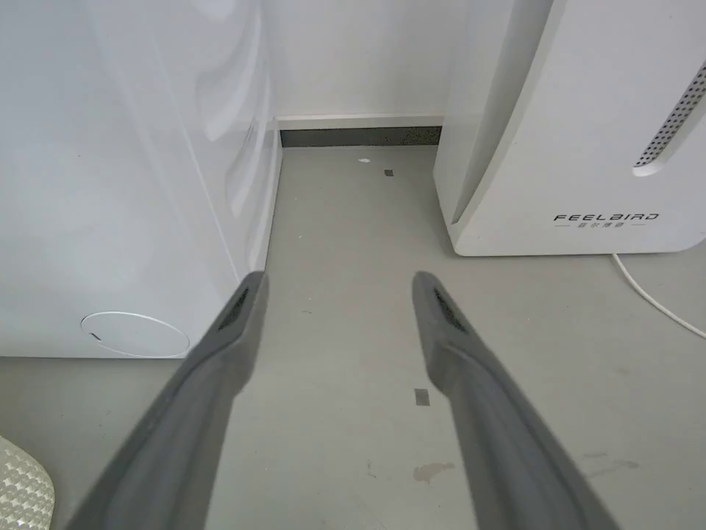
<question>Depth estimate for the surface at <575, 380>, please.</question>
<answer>~46.8 centimetres</answer>
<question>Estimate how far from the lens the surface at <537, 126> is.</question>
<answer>~39.0 centimetres</answer>
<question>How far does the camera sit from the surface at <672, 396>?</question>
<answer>~45.4 centimetres</answer>
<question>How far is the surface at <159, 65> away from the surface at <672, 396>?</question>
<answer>~63.9 centimetres</answer>
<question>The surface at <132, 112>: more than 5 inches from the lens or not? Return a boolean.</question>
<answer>True</answer>
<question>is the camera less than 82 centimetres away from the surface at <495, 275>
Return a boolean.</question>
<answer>True</answer>
